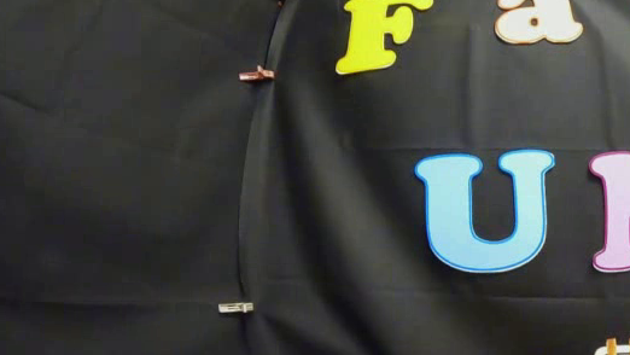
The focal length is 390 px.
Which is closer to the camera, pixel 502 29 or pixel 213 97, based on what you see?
pixel 502 29

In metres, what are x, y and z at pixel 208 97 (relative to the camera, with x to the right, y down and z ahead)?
(-0.312, -0.245, 1.035)

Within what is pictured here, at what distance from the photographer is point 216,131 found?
3.475 ft

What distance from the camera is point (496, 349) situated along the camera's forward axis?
2.407 ft

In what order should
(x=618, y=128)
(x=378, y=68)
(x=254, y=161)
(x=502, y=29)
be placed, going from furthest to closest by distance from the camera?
1. (x=254, y=161)
2. (x=378, y=68)
3. (x=502, y=29)
4. (x=618, y=128)

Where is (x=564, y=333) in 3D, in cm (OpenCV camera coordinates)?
(52.3, 40.3, 65.5)

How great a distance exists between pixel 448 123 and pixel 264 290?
0.72 m

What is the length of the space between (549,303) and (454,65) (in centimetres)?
72.1

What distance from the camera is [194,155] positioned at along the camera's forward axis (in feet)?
3.26

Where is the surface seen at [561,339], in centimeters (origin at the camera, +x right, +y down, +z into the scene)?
(51.7, 42.0, 65.4)

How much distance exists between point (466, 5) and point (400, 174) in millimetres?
585

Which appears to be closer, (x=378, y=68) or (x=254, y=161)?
(x=378, y=68)

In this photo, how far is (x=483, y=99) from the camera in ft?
2.85

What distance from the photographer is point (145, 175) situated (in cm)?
86.6

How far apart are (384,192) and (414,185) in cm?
8.0

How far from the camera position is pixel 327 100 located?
3.586 feet

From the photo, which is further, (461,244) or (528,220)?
(461,244)

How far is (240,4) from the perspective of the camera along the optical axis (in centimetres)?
112.1

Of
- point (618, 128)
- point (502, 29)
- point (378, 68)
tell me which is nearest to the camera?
point (618, 128)

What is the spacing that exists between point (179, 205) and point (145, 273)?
0.21 metres

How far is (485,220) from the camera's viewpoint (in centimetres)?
80.9

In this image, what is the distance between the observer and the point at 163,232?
890mm

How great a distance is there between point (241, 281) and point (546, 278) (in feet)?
2.64
